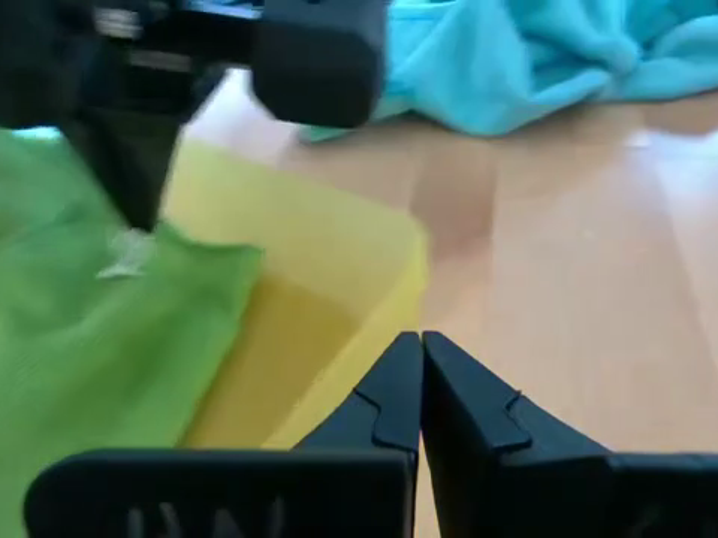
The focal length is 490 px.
In this photo, of the spot at pixel <171, 328> and the spot at pixel <440, 362>, the one closer to the camera is the spot at pixel <440, 362>.
The distance separating the spot at pixel <585, 304> and the spot at pixel <171, 328> is roughly 18.7 cm.
Along the camera's viewing axis, the spot at pixel <605, 159> is 29.5 cm out.
